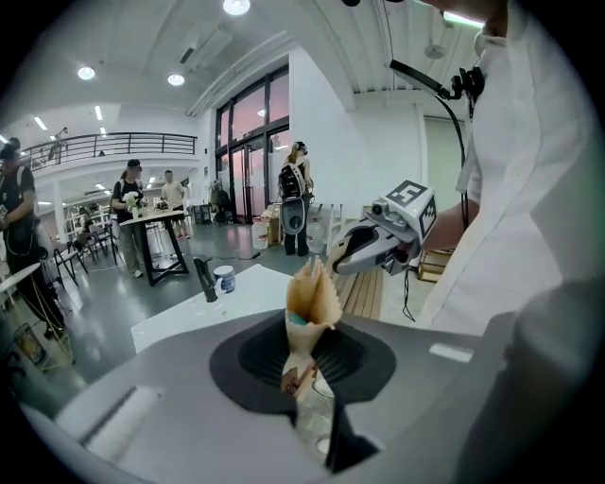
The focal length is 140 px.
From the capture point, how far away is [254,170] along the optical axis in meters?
3.79

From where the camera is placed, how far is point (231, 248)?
8.039 ft

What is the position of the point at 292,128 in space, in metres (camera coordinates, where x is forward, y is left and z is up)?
(2.504, 0.150, 2.305)

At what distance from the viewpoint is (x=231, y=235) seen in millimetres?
3219

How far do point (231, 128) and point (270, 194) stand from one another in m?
2.96

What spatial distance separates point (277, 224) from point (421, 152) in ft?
8.82

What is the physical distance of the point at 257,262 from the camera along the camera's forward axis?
1927mm

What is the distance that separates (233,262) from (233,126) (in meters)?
4.66

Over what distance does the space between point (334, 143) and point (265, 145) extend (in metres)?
1.95

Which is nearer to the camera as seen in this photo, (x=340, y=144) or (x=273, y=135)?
(x=340, y=144)

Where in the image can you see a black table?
(156, 227)

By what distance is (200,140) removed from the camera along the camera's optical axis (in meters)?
4.40

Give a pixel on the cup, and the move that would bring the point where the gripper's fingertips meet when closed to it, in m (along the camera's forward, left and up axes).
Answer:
[224, 279], offset (0.373, 0.286, -0.094)

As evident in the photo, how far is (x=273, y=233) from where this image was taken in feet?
8.40

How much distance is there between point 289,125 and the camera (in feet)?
8.25

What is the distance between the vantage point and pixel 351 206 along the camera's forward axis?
7.849 ft

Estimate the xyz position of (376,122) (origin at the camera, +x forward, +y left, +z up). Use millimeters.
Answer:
(1776, -1255, 1922)

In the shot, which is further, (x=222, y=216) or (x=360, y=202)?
(x=222, y=216)

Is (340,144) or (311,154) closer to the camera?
(340,144)
